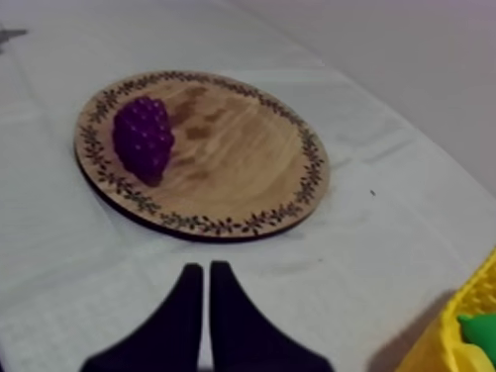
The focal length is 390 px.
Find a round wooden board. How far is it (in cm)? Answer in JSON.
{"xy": [244, 185], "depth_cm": 41.0}
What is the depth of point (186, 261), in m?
0.330
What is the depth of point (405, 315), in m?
0.336
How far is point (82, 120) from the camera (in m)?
0.419
